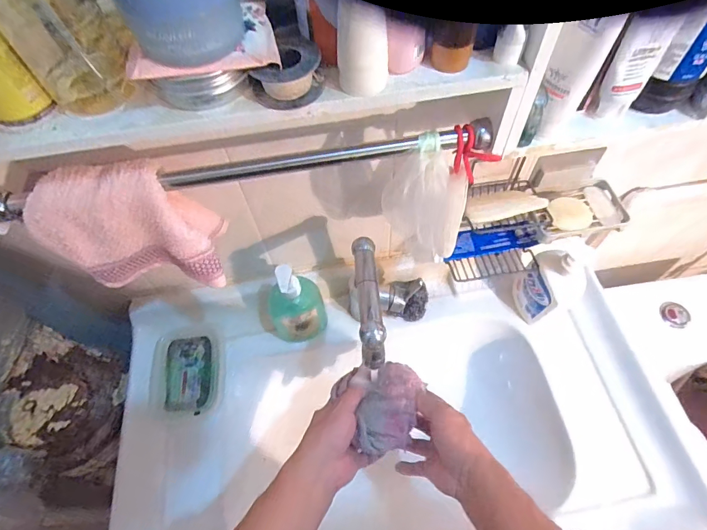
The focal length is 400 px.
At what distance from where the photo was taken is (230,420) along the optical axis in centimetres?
65.2

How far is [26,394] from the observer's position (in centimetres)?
47.6

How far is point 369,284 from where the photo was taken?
0.486m

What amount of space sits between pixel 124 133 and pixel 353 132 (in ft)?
0.789

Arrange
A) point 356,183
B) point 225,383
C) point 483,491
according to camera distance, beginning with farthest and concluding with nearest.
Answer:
1. point 225,383
2. point 356,183
3. point 483,491

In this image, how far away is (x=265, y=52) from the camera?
0.302m

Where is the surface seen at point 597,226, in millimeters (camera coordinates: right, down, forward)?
(341, -54, 566)

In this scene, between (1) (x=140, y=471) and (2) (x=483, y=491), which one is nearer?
(2) (x=483, y=491)

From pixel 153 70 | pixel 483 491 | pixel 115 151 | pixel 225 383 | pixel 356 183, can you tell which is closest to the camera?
pixel 153 70

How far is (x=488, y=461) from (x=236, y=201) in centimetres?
42.5

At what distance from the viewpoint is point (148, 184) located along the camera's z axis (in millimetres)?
366

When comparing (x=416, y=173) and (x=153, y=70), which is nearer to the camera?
(x=153, y=70)

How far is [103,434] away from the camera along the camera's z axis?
2.054 ft

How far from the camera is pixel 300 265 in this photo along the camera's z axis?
68.1cm

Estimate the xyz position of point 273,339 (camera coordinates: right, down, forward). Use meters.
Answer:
(-0.137, 0.129, 0.695)

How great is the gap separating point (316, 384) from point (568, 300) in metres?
0.461

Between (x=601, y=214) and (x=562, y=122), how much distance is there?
25.1cm

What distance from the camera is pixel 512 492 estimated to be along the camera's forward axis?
38.8 centimetres

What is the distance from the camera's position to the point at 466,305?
0.728 metres

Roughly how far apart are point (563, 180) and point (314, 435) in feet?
1.617

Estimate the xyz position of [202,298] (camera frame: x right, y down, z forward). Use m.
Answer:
(-0.261, 0.057, 0.698)

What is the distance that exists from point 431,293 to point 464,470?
13.44 inches

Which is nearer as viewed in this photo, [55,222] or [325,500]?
[55,222]
